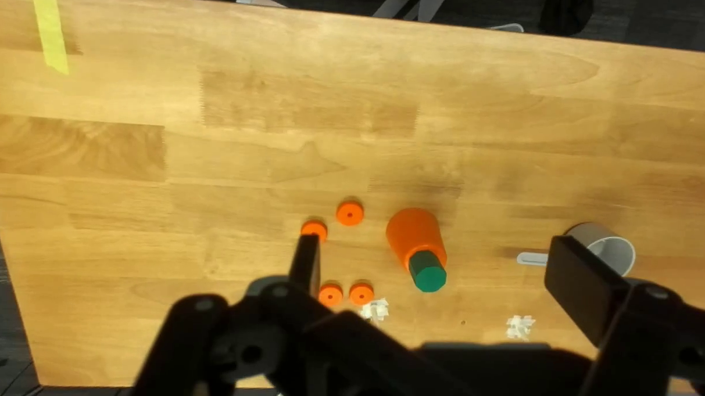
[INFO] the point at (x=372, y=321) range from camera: 68.3 cm.
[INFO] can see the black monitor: 0.
